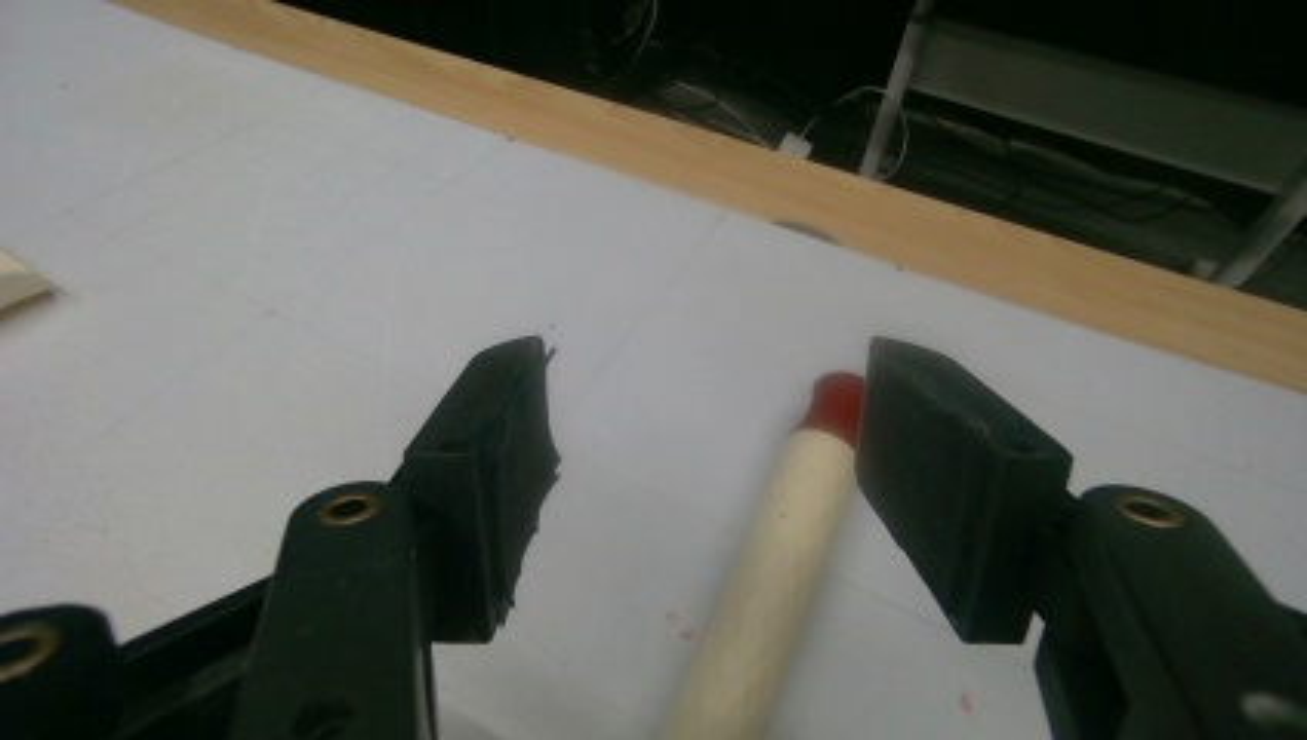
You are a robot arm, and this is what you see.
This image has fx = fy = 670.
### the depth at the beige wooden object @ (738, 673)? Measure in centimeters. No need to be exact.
15cm.

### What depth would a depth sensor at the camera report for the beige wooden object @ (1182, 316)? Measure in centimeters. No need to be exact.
30cm.

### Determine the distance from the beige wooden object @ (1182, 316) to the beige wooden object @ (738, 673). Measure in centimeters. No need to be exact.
28cm.

